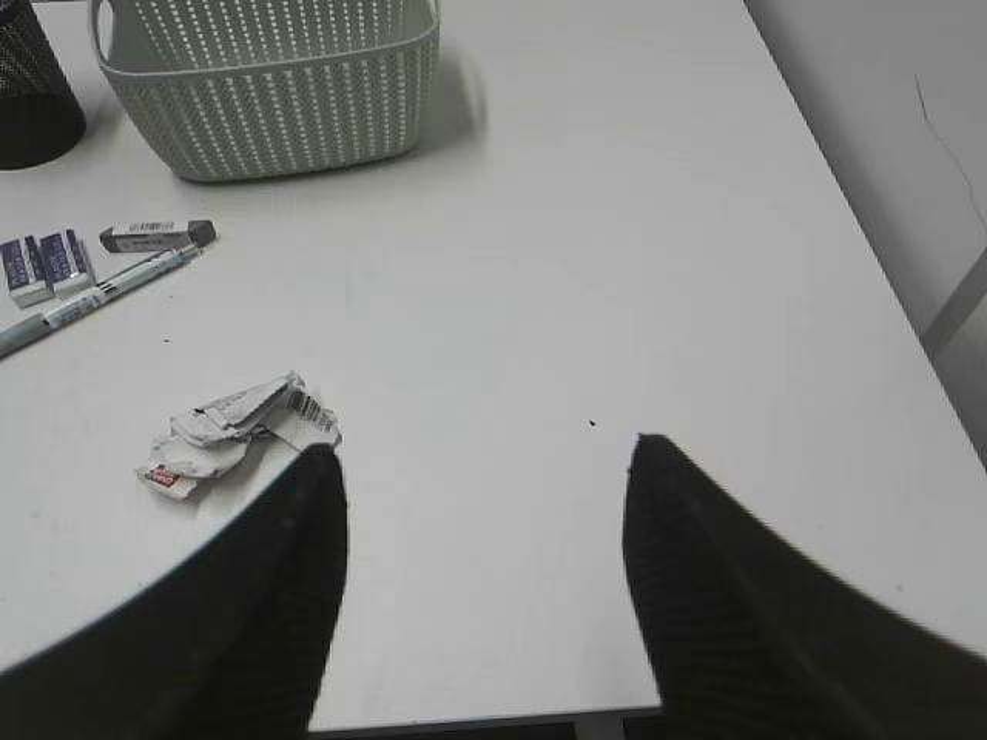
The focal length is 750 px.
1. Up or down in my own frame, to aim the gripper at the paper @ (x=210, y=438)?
down
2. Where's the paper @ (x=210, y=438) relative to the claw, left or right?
left
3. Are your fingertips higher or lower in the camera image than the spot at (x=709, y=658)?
Higher.
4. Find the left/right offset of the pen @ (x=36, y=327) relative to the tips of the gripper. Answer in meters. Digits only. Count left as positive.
+0.242
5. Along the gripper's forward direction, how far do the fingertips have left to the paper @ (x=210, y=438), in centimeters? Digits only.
21.2
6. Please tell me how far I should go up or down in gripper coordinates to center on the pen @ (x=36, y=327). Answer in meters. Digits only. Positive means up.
-0.093
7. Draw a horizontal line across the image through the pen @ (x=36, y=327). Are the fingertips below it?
Yes.
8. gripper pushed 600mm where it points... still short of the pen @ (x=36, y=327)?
No.
